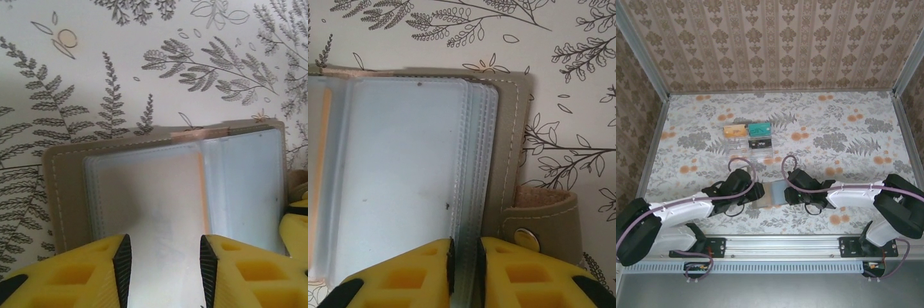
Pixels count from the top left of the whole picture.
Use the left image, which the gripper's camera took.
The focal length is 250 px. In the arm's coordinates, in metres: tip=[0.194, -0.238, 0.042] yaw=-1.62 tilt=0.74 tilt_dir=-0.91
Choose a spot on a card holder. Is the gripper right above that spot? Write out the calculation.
Card holder: at (68, 192)
Spot straight below the gripper: (139, 233)
Gap right in the image ≈ -0.028 m
Gap up in the image ≈ 0.020 m
Image right, in the arm's axes = (cos(yaw), sin(yaw)) = (cos(-1.62), sin(-1.62)) = (-0.049, -0.999)
Image up, in the arm's axes = (-sin(yaw), cos(yaw)) = (0.999, -0.049)
Move = gap right × image right + gap up × image up = -0.028 × (-0.049, -0.999) + 0.020 × (0.999, -0.049) = (0.021, 0.027) m
Target = tip + move = (0.194, -0.238) + (0.021, 0.027) = (0.215, -0.211) m
Distance to move = √(0.021² + 0.027²) = 0.034 m
Lined up (within 0.02 m)? 0.034 ≥ 0.02, so no
